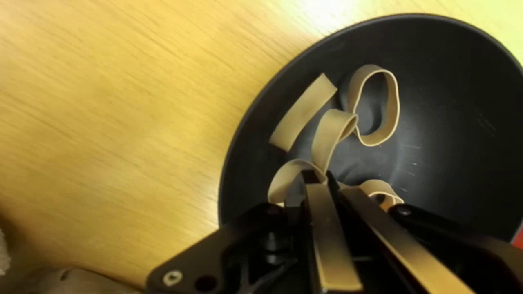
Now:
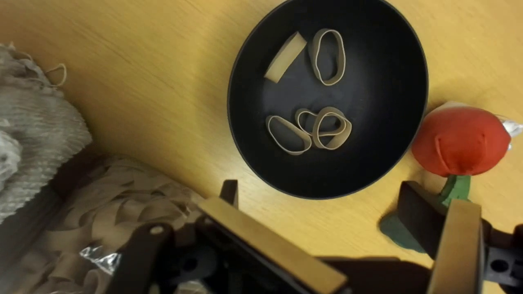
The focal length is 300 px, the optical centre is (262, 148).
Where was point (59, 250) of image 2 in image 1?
out of view
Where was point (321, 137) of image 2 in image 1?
hidden
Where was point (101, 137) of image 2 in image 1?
[36, 243]
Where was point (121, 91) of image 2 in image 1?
[58, 177]
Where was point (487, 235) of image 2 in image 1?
on the gripper
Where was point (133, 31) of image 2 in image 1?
[69, 89]
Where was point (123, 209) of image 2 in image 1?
out of view
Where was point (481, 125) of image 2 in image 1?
out of view
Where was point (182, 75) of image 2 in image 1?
[150, 147]
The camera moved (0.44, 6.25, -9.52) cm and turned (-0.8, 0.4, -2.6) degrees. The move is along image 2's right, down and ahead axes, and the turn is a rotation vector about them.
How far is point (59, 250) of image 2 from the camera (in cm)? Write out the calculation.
Match in image 1: out of view, so can't triangulate
Estimated depth ~ 18.4 cm
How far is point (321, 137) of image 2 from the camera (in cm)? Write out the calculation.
Match in image 1: hidden, so can't triangulate
Estimated depth ~ 31.6 cm
